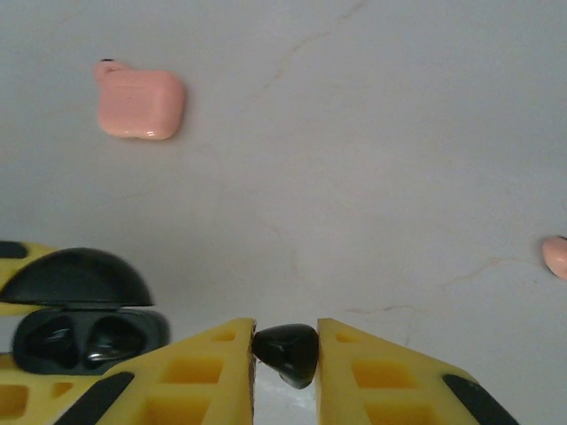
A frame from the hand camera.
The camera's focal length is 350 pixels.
Q1. i wonder if the pink rounded box at (143, 102) is wider than 3 cm
Answer in JSON.
A1. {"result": true}

Q2. Checking: how far is the black charging case at (85, 332) from my camera right now? Report lengths in centimeters. No need to be exact. Answer in JSON.
A2. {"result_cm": 11}

